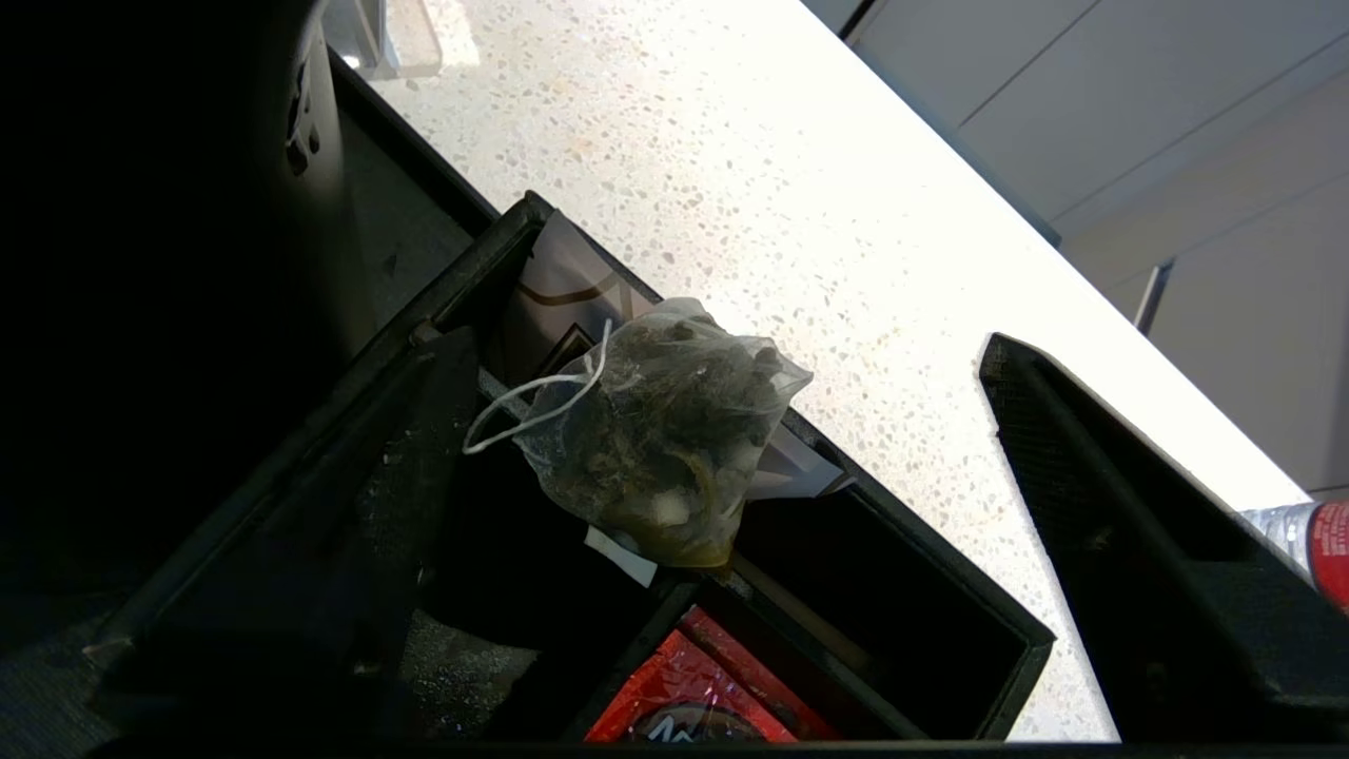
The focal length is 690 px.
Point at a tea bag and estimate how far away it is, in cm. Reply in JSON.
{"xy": [659, 432], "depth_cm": 12.6}
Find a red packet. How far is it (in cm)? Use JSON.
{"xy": [684, 700], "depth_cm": 17.3}
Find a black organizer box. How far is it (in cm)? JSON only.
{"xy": [1019, 646], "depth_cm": 16.6}
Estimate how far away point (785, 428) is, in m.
0.156
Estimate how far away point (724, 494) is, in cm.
13.5
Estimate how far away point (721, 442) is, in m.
0.127
